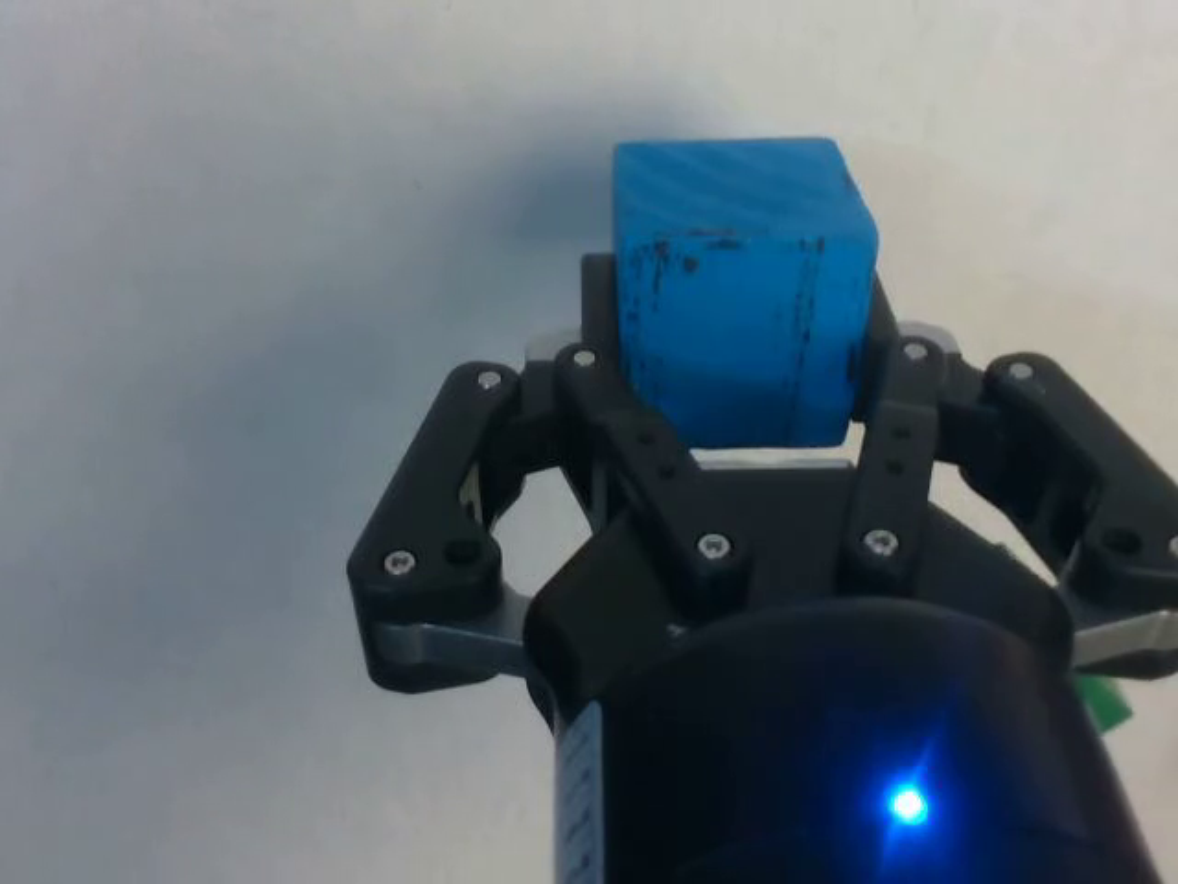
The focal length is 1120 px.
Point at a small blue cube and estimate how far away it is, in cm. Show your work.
Pixel: (746, 240)
Endpoints: (617, 292), (871, 292)
Span in pixels = 871 - 617 = 254 px
Actual span ≈ 4.1 cm
Distance from the camera = focal length * actual span / span in pixels = 1120 * 4.1 / 254 = 18.1 cm
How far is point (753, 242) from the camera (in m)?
0.177
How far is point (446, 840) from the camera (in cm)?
46.3
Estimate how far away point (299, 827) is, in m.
0.454
